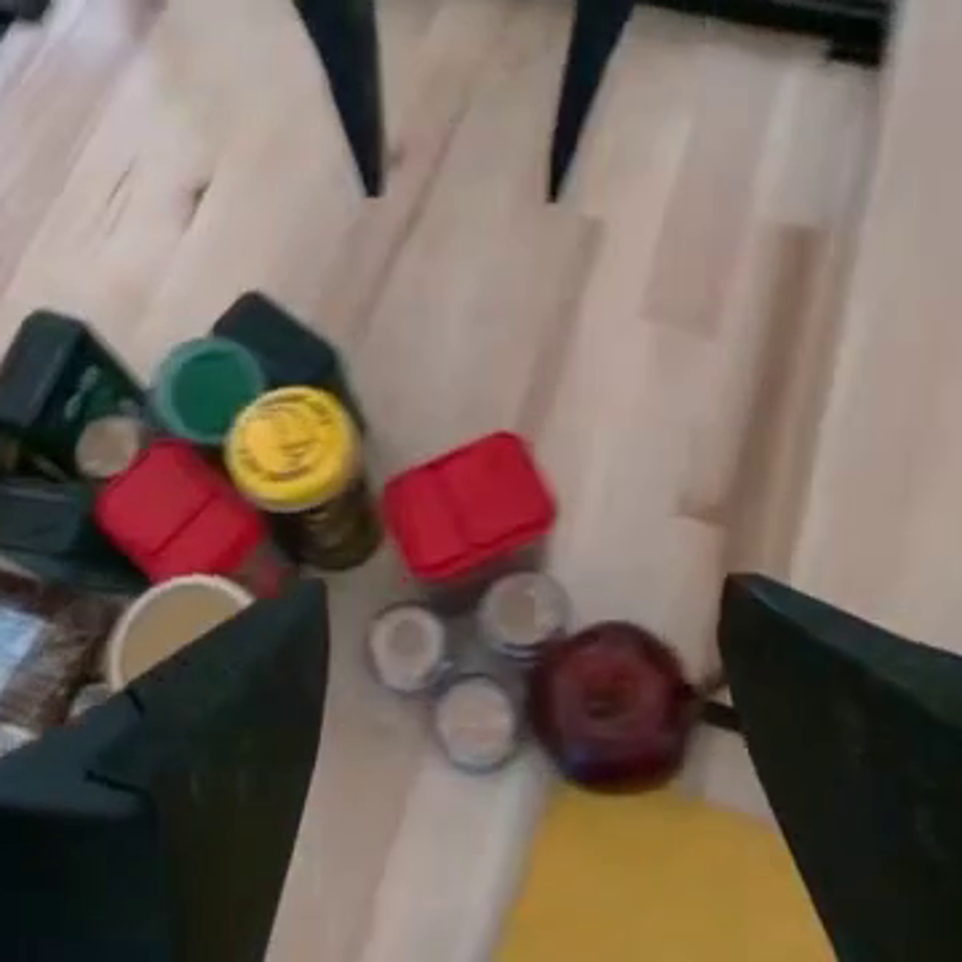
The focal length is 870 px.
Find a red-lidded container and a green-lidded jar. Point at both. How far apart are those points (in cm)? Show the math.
Red-lidded container: at (468, 506), depth ≈ 35.1 cm
Green-lidded jar: at (209, 383), depth ≈ 35.7 cm
Gap across the image ≈ 11.8 cm
Depth gap = 35.7 - 35.1 = 0.6 cm
Total distance = √(gap across the image² + depth gap²) = √(11.8² + 0.6²) = 11.8 cm
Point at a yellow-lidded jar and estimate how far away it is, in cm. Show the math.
Location: (292, 442)
Edge pixels: (266, 512), (358, 443)
Span in pixels = √((358 - 266)² + (512 - 443)²) = 115 px
Actual span ≈ 4.4 cm
Depth = focal length · actual span / span in pixels = 870 · 4.4 / 115 = 33.3 cm
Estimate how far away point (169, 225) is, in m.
0.507
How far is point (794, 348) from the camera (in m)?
0.452
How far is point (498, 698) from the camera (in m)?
0.346
